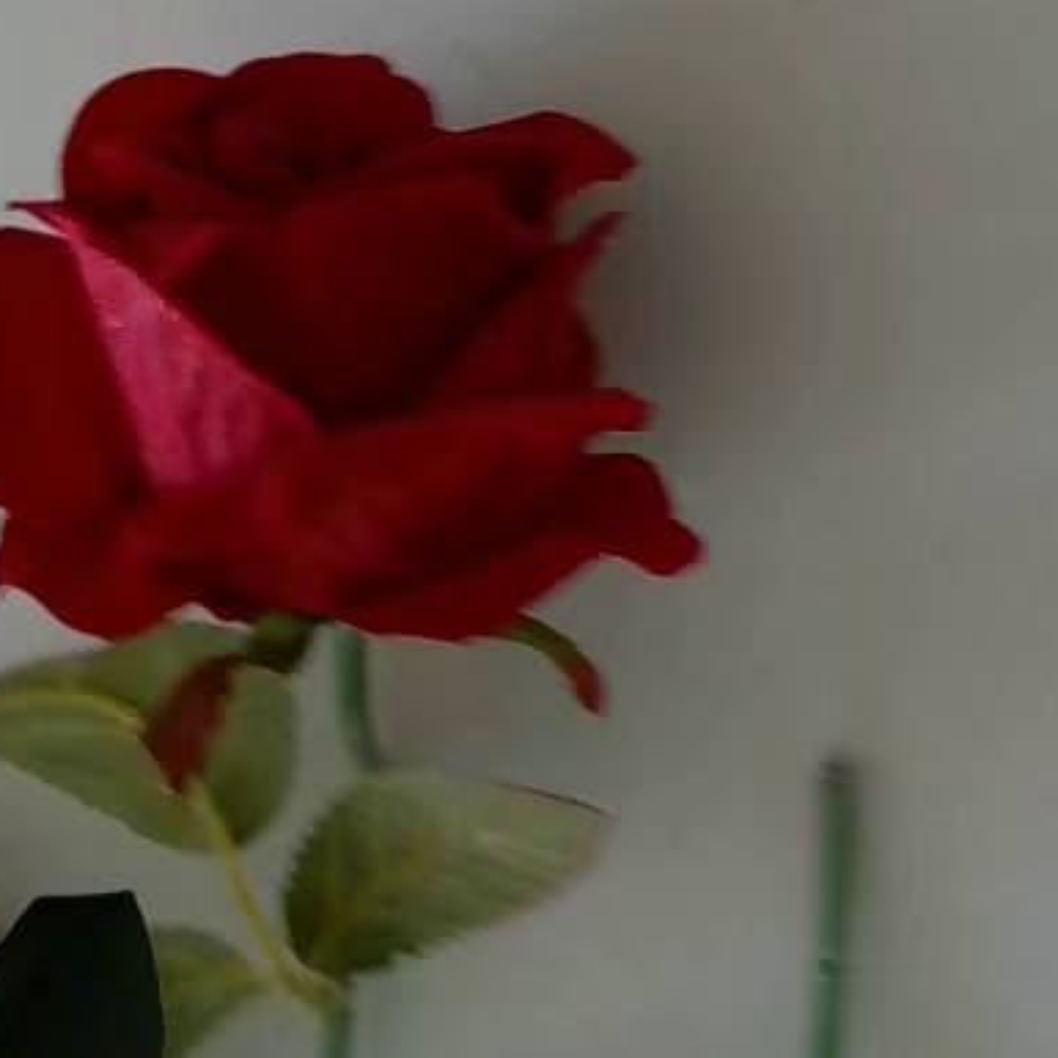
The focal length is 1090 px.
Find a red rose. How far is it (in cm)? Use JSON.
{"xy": [311, 336], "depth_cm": 11.0}
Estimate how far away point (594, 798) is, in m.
0.18
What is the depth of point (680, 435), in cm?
16.8
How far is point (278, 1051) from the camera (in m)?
0.20
